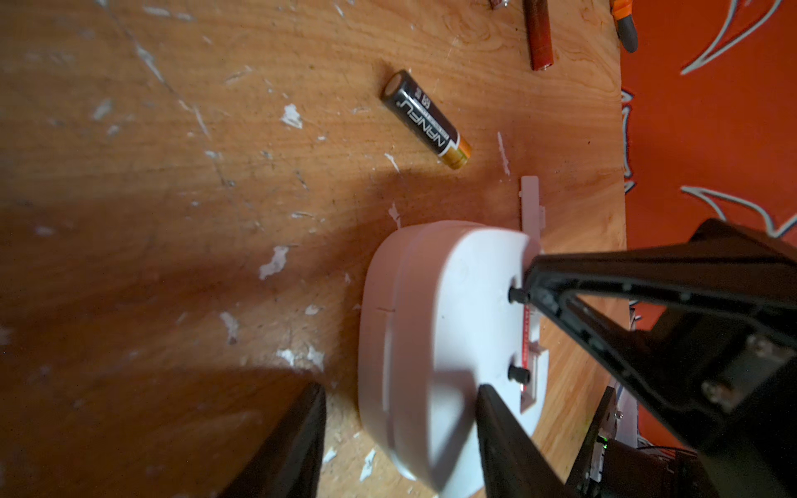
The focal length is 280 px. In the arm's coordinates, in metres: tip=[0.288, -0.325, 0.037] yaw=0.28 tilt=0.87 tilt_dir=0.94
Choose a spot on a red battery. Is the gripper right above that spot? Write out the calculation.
Red battery: pixel (525, 340)
Where the gripper would land: (403, 398)
Gap right in the image: about 0.051 m
Gap up in the image: about 0.011 m
Image right, in the arm's axes = (cos(yaw), sin(yaw)) = (cos(0.28), sin(0.28)) = (0.961, 0.276)
Image up, in the arm's axes = (-sin(yaw), cos(yaw)) = (-0.276, 0.961)
Move = gap right * image right + gap up * image up = 0.051 * (0.961, 0.276) + 0.011 * (-0.276, 0.961) = (0.046, 0.025) m
New position = tip + move = (0.288, -0.325) + (0.046, 0.025) = (0.334, -0.300) m
Length of the move = sqrt(0.046^2 + 0.025^2) = 0.052 m
Lined up (within 0.02 m)? 0.052 >= 0.02, so no
